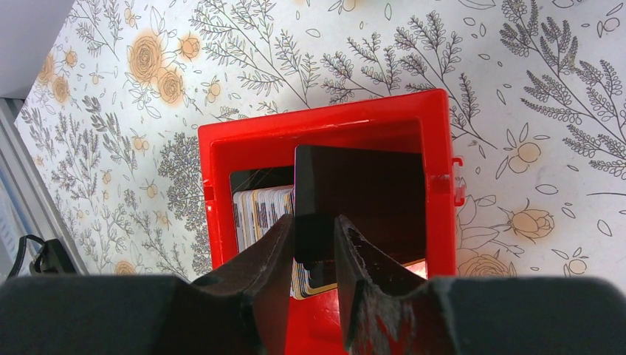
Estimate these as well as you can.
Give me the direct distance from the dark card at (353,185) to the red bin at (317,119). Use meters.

0.03

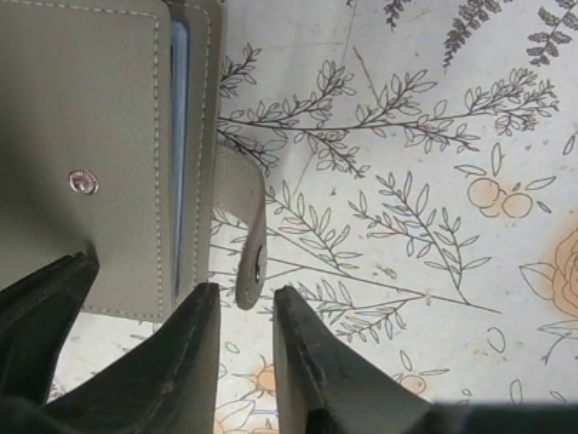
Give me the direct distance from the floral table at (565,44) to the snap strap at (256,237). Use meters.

0.10

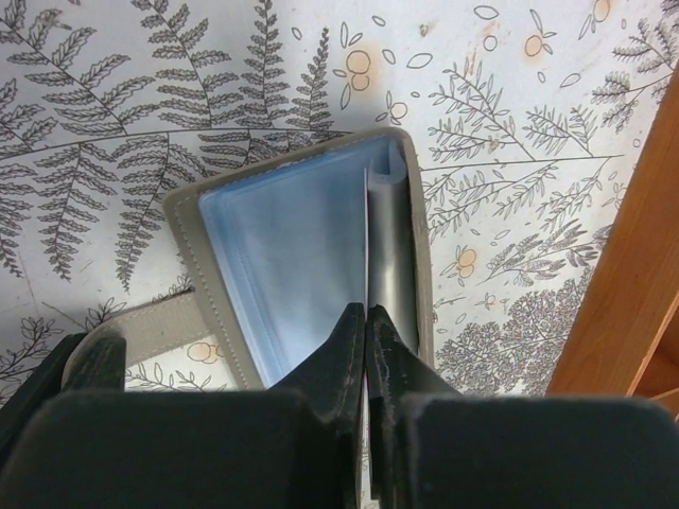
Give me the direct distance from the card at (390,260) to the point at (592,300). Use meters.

0.18

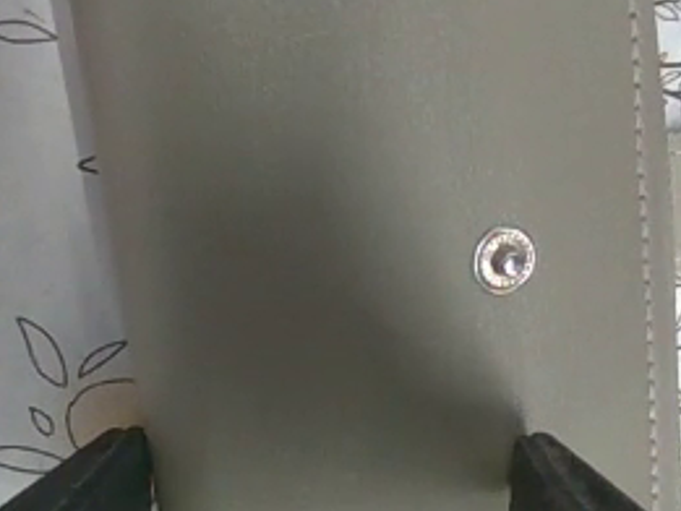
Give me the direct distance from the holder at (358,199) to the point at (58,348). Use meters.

0.04

